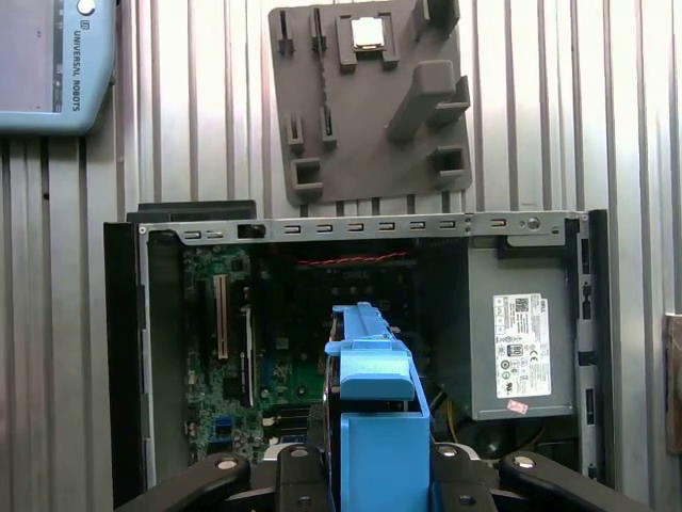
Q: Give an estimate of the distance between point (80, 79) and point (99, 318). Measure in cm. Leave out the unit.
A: 24.7
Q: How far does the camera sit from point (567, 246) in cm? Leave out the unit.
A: 31.3
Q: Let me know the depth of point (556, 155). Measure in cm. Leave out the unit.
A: 48.8
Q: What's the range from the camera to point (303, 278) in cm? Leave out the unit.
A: 45.0
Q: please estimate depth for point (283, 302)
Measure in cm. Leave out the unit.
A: 44.9
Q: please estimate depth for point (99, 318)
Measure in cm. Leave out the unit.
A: 45.6
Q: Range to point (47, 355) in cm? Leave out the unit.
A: 45.3
